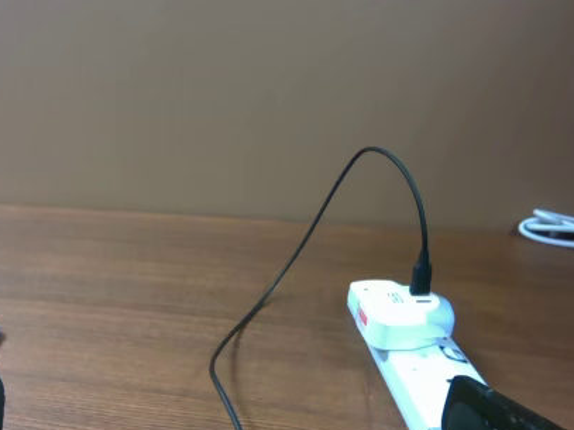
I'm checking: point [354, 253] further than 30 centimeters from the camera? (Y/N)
Y
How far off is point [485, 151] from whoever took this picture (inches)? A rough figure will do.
24 inches
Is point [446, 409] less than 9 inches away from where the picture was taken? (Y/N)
Y
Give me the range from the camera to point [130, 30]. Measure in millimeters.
551 millimeters
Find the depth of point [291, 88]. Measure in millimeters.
582 millimeters
